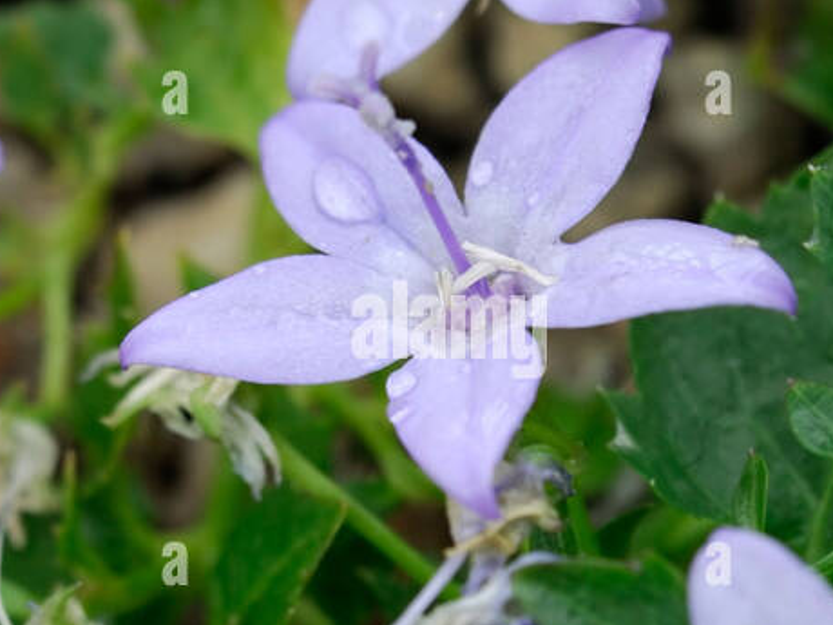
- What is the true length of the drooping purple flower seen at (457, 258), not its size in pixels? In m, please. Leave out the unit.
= 0.03
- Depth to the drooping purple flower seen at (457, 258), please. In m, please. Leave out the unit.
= 0.16
